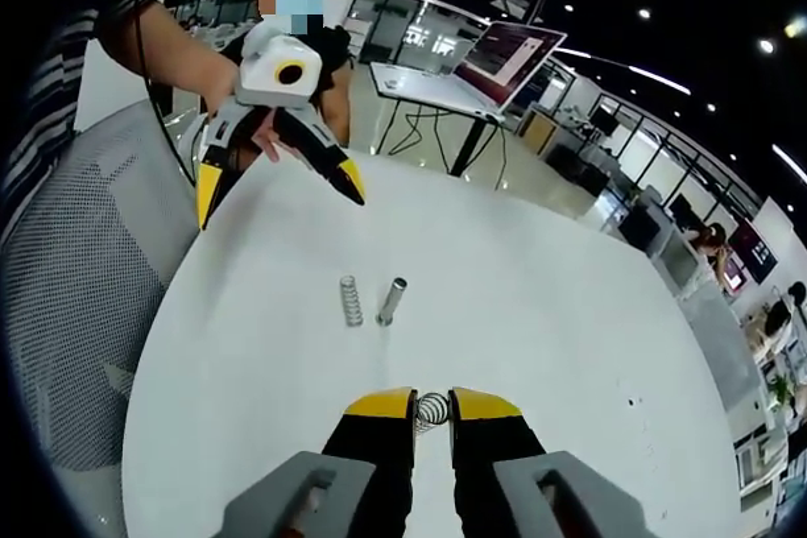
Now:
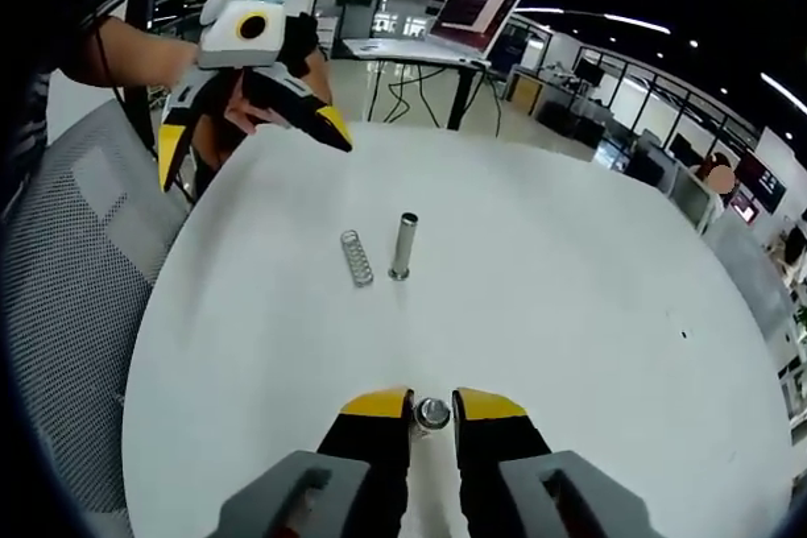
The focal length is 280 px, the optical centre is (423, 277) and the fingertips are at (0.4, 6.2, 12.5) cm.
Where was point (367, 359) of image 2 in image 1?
[349, 388]
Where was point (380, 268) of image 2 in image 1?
[369, 313]
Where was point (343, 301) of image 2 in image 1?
[335, 336]
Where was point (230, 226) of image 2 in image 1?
[243, 242]
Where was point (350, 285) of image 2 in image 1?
[343, 323]
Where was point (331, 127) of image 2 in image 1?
[349, 181]
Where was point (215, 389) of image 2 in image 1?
[219, 395]
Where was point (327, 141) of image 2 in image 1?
[343, 192]
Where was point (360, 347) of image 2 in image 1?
[345, 378]
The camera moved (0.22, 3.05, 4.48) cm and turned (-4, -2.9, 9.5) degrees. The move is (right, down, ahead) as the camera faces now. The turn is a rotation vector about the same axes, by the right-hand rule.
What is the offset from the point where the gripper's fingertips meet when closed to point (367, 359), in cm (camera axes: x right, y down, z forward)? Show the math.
In image 1: (349, 388)
Lens distortion: too large to triangulate
Depth by eye ~ 17.6 cm
Right of the camera ~ -3.7 cm
Down from the camera ~ 5.4 cm
From the fingertips = (right, down, depth) - fingertips = (-3.7, 5.4, 17.6) - (0.4, 6.2, 12.5) = (-4.1, -0.8, 5.1) cm
Between the fingers? no
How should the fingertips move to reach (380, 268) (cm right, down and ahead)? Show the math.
In image 1: (369, 313)
Lens distortion: small
Corrected for the turn = (369, 313) rotated by (4, 2.9, -9.5) degrees = (389, 300)
Shift in y = 300 - 268 = 32 px
Pixels from centre = 300 - 277 = 23 px
Depth = (focal length * move down - pixels from centre * move ahead) / shift = (280 * 3.05 - 23 * 4.48) / 32 = (854 - 103.04) / 32 = 750.96 / 32 = 23.5 cm
Right of the camera = (x - centre x) * depth / focal length = (380 - 423) * 23.5 / 280 = -3.6 cm
Down from the camera = (y - centre y) * depth / focal length = (268 - 277) * 23.5 / 280 = -0.8 cm
From the fingertips = (right, down, depth) - fingertips = (-3.6, -0.8, 23.5) - (0.4, 6.2, 12.5) = (-4.0, -7.0, 11.0) cm
Between the fingers? no
